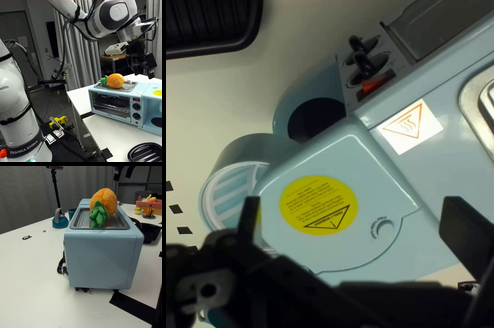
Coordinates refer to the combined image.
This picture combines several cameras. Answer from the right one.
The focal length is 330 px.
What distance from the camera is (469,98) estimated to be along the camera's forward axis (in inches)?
9.34

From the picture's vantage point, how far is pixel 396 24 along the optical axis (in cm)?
32.8

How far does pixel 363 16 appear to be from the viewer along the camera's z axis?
38.6 centimetres

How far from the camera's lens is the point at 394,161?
266 mm

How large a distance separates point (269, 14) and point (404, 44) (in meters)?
0.182

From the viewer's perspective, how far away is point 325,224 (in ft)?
0.970

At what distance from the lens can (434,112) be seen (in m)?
0.245

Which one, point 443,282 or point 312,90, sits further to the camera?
point 443,282

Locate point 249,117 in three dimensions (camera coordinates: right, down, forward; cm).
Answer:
(-11.2, -6.5, 45.3)

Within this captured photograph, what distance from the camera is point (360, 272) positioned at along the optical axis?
33.2cm

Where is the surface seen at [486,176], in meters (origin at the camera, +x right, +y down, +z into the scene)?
(0.118, 0.009, 0.274)

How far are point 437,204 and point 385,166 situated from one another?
6.2 centimetres

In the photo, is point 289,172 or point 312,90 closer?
point 289,172

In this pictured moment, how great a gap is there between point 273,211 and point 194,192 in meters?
0.292

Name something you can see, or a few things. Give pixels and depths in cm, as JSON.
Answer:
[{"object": "yellow sticker", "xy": [319, 205], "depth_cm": 28.5}]

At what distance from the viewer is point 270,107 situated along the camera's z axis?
445mm

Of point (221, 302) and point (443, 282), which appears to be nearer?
point (221, 302)

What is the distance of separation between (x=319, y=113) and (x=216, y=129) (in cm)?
15.9
